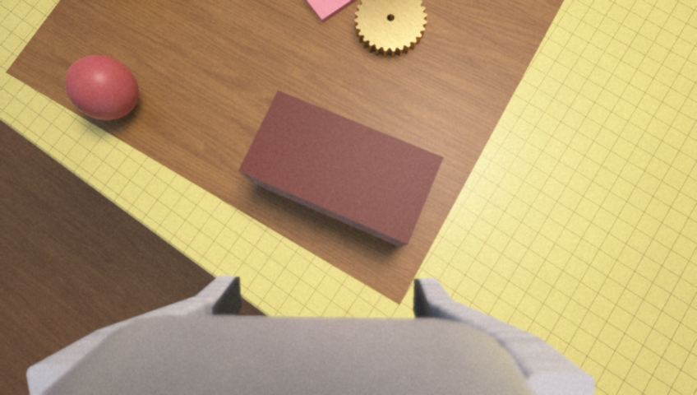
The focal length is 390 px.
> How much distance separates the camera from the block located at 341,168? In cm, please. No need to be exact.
Looks like 23 cm.
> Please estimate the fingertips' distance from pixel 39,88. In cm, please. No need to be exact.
My estimate: 29 cm.
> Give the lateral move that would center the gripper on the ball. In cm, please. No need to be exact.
Something like 15 cm to the left.
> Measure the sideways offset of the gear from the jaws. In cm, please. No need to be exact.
Roughly 3 cm to the right for the gear.
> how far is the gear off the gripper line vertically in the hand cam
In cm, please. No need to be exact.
You need 13 cm up.
